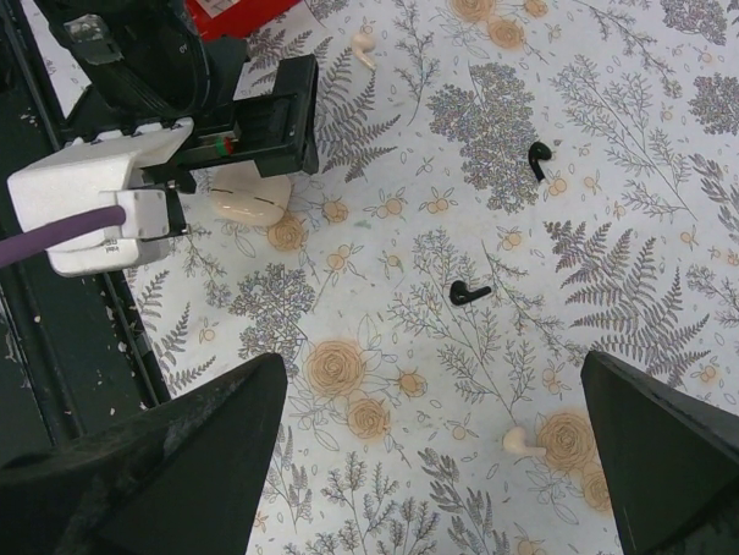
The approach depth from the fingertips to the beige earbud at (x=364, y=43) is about 35cm.
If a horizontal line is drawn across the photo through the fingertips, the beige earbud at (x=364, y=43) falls above it.
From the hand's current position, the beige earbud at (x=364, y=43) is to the left.
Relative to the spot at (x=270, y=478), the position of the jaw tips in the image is higher.
